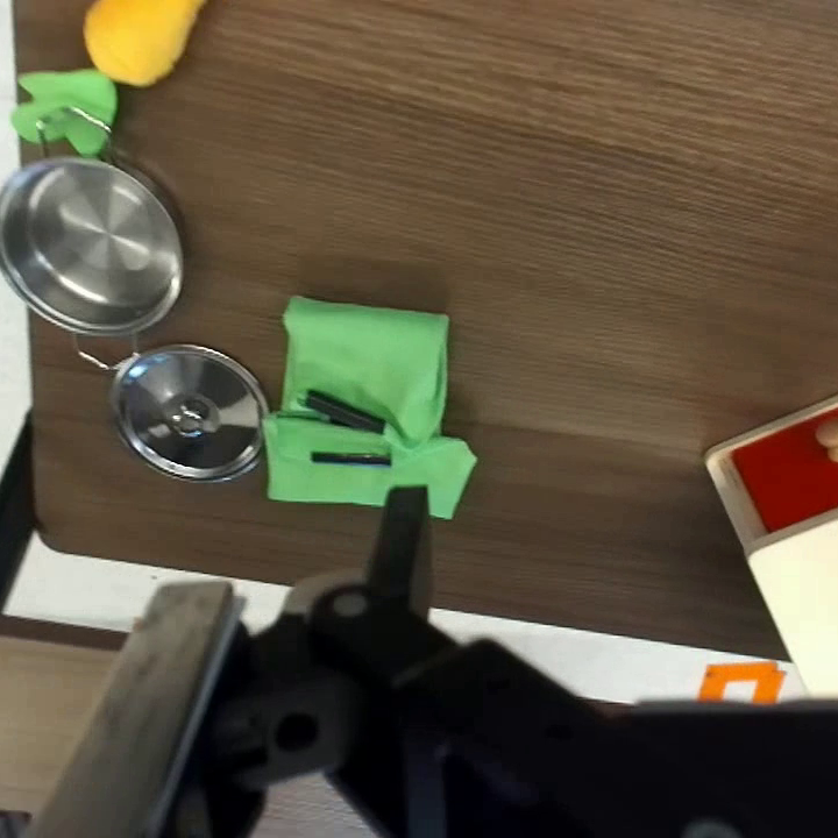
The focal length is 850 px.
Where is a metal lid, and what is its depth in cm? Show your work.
Location: (186, 393)
Edges: (110, 401), (260, 422)
Apparent size = sqrt((260 - 110)^2 + (422 - 401)^2) = 151 px
True size ≈ 9.3 cm
Depth = focal length * true size / apparent size = 850 * 9.3 / 151 = 52.4 cm
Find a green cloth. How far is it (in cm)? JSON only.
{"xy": [367, 353], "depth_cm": 50.5}
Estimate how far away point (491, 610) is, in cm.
62.2
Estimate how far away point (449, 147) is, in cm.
46.9
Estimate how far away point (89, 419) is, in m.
0.550
